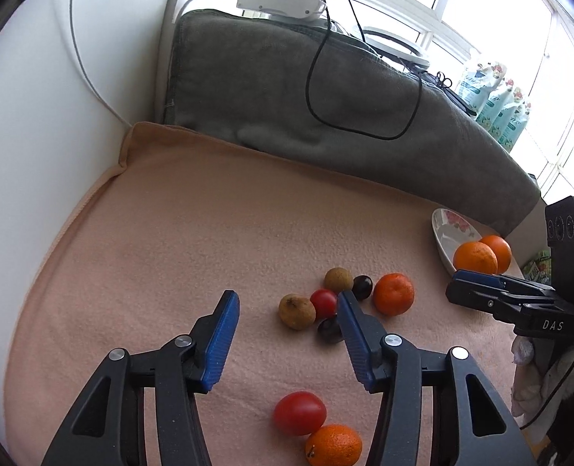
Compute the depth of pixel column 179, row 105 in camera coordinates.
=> Estimated at 26.4 centimeters.
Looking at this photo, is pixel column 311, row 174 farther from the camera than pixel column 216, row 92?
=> Yes.
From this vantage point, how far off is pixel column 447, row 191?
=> 34.6 centimeters, roughly.
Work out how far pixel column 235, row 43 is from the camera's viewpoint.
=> Approximately 21.4 centimeters.
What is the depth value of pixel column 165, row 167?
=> Roughly 25.4 centimeters from the viewpoint.
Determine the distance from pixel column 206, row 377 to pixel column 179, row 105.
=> My estimate is 32.4 centimeters.
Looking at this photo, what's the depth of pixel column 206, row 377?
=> About 6.2 centimeters.
